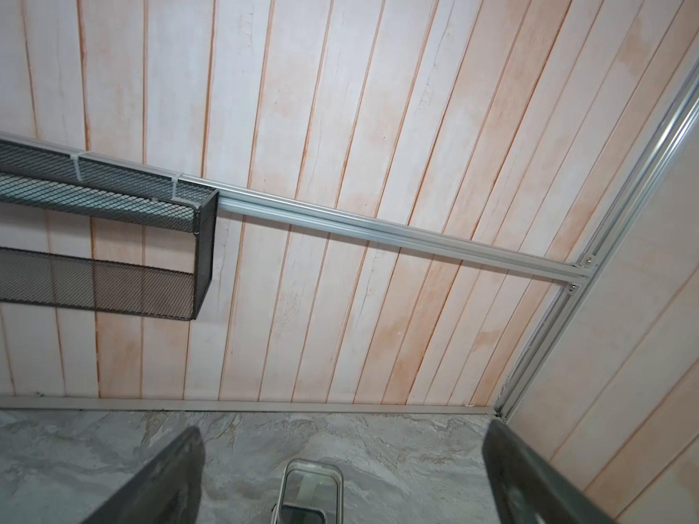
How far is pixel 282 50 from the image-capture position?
388 mm

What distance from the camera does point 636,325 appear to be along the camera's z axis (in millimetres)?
556

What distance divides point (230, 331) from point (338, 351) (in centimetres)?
21.0

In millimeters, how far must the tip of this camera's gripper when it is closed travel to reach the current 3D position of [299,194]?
404

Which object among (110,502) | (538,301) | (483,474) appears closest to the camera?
(110,502)

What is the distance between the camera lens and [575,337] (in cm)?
64.8

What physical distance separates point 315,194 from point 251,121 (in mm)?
130

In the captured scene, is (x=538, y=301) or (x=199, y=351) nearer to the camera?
(x=199, y=351)

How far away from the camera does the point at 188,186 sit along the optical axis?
0.380 meters

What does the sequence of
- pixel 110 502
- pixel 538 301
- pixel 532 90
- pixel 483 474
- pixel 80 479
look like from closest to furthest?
pixel 110 502 < pixel 80 479 < pixel 532 90 < pixel 483 474 < pixel 538 301

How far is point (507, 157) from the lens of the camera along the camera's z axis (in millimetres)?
514

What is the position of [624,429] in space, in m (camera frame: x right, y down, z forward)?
(0.510, 0.291, 0.549)

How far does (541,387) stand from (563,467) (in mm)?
150

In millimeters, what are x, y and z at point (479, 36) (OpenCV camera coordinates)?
(187, -303, 432)

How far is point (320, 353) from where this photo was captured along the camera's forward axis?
0.582 metres

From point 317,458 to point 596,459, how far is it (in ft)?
1.797

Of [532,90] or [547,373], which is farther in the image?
[547,373]

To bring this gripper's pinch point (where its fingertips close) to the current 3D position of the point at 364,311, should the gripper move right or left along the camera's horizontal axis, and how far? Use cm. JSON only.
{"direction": "right", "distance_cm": 2.9}

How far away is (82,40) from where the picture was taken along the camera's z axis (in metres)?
0.338

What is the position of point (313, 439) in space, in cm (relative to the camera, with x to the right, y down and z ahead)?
(-6.6, 30.5, 53.0)

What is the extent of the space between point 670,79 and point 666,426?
554 mm

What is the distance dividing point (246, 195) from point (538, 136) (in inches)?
19.27

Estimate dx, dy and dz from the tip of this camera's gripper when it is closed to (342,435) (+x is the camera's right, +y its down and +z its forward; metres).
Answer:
(-0.012, 0.257, 0.460)

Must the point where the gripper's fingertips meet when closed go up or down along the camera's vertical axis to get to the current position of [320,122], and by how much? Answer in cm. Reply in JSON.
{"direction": "up", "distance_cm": 24.1}

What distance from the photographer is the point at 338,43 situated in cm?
39.8

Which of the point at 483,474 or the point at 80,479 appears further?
the point at 483,474

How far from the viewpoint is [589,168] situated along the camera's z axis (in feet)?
1.827
